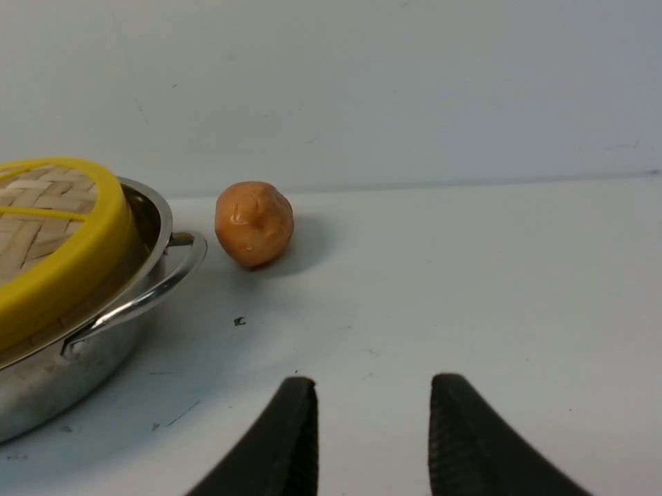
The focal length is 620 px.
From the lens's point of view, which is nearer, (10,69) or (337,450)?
(337,450)

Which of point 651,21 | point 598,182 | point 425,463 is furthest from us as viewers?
point 598,182

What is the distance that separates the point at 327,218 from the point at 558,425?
288 millimetres

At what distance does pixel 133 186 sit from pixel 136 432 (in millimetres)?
175

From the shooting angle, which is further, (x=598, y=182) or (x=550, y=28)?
(x=598, y=182)

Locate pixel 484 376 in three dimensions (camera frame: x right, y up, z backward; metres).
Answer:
(0.091, -0.076, -0.368)

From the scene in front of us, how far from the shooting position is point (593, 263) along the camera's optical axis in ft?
1.47

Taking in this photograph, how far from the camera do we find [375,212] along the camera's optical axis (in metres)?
0.56

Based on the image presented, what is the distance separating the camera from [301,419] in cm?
9.7

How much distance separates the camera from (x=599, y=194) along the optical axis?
0.53 metres

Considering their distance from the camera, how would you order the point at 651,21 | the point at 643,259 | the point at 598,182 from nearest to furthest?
the point at 643,259
the point at 651,21
the point at 598,182

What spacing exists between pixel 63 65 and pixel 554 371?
1.599 feet

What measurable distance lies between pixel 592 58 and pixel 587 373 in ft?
0.91

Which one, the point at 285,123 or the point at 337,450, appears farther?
the point at 285,123

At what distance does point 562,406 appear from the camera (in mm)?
340

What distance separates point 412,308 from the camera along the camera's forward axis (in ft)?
1.42

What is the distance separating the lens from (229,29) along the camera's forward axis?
0.54 meters

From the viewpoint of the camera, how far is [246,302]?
46.6 centimetres

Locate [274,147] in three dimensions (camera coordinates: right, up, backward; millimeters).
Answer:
(-53, 95, -594)

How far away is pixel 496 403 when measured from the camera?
0.35 meters

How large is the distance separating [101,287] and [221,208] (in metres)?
0.13

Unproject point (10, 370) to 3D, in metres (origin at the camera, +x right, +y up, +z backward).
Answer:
(-0.166, -0.064, -0.330)
